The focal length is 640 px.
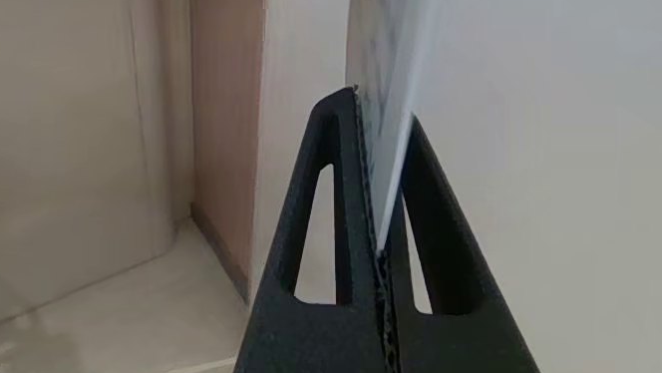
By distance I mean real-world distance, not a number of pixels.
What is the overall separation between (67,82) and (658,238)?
0.744m

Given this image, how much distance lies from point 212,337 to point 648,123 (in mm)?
900

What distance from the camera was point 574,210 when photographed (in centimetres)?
35.8

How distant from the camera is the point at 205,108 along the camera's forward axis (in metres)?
0.987

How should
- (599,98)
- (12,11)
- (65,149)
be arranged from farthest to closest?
(65,149) → (12,11) → (599,98)

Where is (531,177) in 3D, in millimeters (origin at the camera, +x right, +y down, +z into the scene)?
(115, -6, 375)

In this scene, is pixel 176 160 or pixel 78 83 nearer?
pixel 78 83

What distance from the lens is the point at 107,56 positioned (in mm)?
842

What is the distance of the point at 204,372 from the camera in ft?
3.404

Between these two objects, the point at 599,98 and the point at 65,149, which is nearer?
the point at 599,98

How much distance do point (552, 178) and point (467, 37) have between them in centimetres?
9.4

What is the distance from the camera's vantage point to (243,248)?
3.504 ft

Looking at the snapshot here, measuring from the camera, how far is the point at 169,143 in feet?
3.415

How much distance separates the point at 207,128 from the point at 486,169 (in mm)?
678

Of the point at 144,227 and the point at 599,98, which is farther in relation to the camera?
the point at 144,227

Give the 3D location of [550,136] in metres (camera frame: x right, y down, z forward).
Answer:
(0.118, -0.028, 0.351)

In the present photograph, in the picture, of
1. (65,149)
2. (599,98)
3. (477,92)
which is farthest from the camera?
(65,149)

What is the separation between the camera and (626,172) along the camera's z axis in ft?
1.050

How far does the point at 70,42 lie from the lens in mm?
798

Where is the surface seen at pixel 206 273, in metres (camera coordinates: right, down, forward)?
(-0.226, 0.157, 1.161)

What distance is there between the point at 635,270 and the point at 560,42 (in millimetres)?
124

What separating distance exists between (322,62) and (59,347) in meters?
0.776

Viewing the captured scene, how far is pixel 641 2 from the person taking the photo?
10.95 inches
